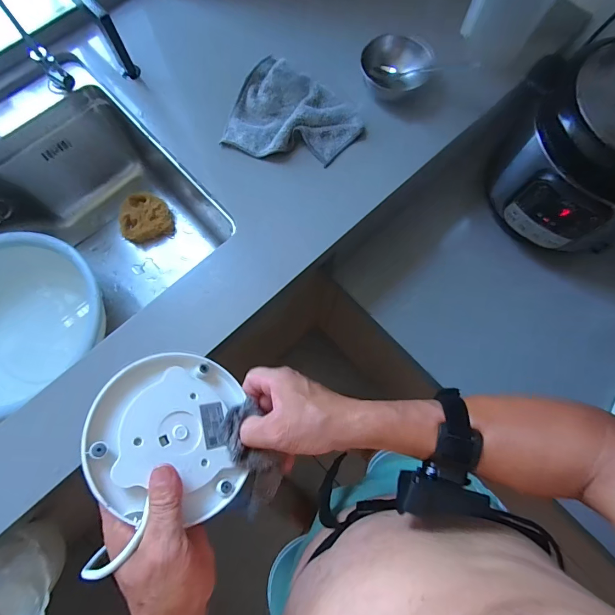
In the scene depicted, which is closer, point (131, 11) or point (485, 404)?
point (485, 404)

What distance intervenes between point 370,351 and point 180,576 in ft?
3.330

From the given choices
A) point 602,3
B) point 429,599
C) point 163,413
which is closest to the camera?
point 429,599

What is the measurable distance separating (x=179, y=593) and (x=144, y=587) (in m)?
0.025

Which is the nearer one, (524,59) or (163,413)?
(163,413)

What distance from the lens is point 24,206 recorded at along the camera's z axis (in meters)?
0.712

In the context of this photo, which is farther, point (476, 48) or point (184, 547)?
point (476, 48)

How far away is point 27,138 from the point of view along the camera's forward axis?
2.041ft

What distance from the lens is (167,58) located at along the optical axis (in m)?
0.760

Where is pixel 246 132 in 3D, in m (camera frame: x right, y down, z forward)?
(-0.095, -0.275, 0.567)

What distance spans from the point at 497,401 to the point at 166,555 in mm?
299

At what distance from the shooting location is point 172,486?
0.934 feet

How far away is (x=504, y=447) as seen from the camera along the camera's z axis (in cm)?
30.4

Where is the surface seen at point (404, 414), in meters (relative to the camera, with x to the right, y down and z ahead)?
(0.087, 0.096, 0.323)

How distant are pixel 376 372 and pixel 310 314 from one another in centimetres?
30.1

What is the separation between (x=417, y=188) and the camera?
71.2 centimetres

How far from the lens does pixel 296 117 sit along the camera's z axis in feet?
1.816

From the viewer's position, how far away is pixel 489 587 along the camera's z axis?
0.782ft

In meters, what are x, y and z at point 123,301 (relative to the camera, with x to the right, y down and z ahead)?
(-0.374, -0.012, 0.734)

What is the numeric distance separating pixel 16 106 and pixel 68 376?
0.613m

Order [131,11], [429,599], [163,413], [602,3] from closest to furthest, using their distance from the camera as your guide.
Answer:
[429,599] → [163,413] → [602,3] → [131,11]

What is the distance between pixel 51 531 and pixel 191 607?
489 mm

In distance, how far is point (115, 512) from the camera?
274 mm
